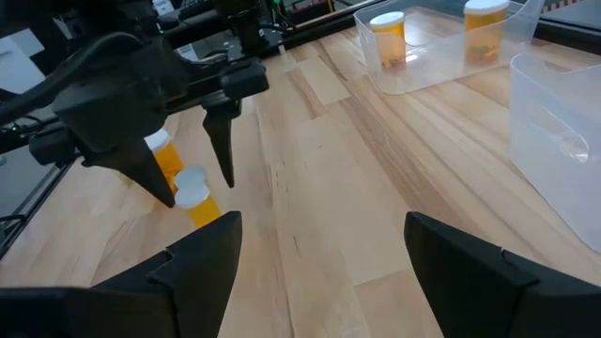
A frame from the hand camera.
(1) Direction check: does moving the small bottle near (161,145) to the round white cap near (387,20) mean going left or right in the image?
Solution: Right
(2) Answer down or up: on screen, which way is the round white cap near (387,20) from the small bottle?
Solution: Up
